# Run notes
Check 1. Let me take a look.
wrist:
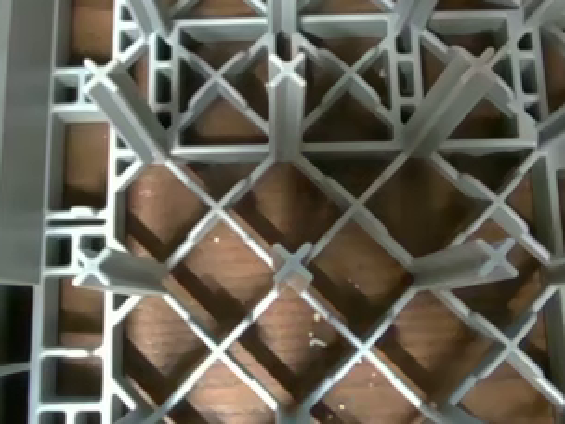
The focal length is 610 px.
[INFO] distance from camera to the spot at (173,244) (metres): 0.251
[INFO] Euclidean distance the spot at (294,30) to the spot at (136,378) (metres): 0.155
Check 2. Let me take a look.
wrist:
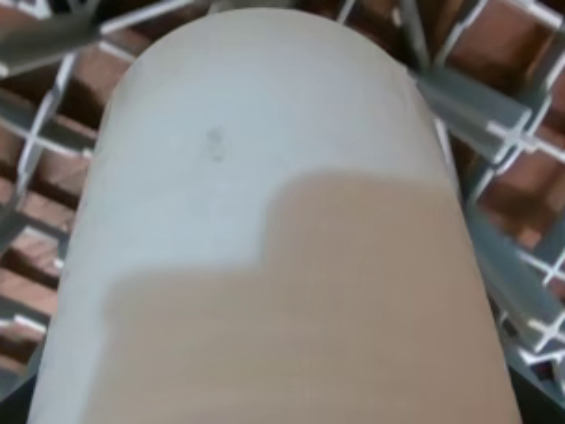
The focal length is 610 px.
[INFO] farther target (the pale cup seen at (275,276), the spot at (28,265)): spot at (28,265)
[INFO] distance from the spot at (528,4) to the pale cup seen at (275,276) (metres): 0.166
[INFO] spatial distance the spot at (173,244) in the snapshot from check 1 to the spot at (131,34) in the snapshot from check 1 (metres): 0.091
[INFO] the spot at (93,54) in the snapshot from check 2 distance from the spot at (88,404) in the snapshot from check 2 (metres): 0.168
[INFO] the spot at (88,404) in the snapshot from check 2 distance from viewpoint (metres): 0.066
